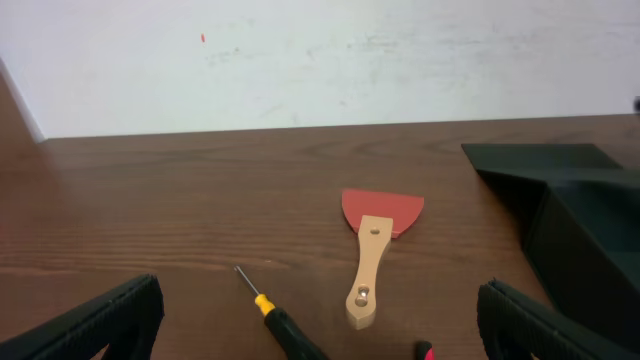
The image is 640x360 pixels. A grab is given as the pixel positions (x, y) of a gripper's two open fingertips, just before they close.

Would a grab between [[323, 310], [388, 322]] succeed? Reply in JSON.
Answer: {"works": false, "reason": "off_balance"}

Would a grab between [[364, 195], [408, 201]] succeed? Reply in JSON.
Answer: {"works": false, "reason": "finger_hits_object"}

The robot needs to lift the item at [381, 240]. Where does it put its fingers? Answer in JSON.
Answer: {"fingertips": [[346, 246], [399, 255]]}

